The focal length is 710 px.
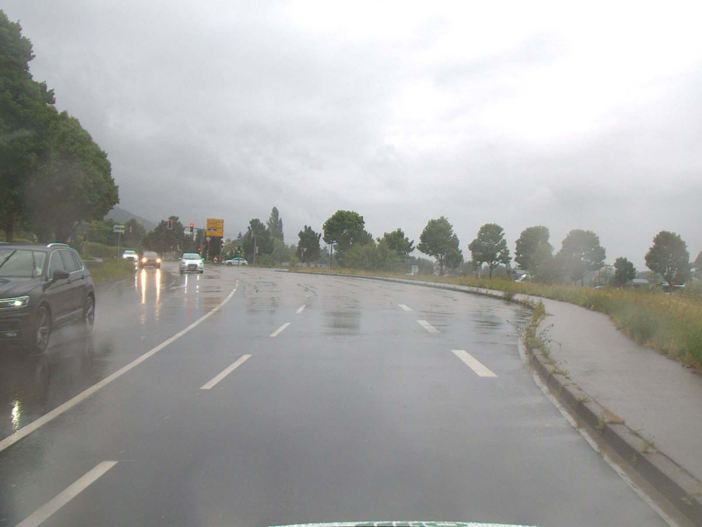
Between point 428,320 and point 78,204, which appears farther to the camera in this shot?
point 78,204

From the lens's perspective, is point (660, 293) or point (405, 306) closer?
point (405, 306)

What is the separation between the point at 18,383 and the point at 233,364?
139 inches

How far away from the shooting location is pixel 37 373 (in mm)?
11186

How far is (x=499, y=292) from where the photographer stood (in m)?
36.7

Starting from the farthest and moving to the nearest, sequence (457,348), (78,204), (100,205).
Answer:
1. (100,205)
2. (78,204)
3. (457,348)

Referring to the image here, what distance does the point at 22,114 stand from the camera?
108 ft

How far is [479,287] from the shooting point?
133ft

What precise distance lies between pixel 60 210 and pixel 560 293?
4031 centimetres

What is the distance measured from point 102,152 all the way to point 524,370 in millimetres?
59051

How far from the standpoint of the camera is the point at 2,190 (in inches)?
1532

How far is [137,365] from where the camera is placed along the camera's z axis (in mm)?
9910

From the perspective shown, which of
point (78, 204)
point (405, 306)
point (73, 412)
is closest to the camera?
point (73, 412)

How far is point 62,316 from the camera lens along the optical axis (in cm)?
1186

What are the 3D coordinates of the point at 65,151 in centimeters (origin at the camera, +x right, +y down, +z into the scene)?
(-1733, -648, 4357)

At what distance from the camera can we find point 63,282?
1121 cm

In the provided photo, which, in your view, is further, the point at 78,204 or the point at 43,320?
the point at 78,204

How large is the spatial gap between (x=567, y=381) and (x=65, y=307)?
787 cm

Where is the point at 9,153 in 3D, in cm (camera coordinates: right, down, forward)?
(-1553, -479, 3279)

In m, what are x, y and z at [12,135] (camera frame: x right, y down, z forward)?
(-15.19, -5.49, 32.28)

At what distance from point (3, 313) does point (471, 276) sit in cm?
4346

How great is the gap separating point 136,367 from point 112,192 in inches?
2252

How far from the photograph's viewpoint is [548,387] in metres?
8.83
